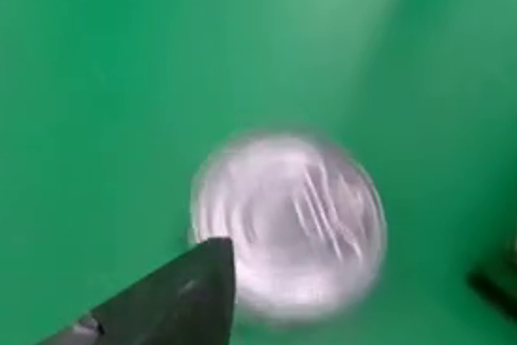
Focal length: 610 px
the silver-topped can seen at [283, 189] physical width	0.085 m
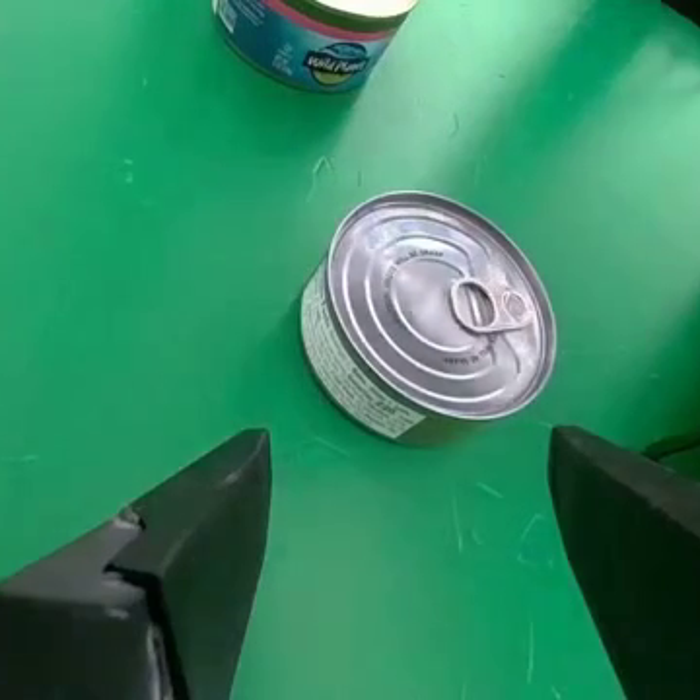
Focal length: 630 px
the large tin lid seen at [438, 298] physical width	0.084 m
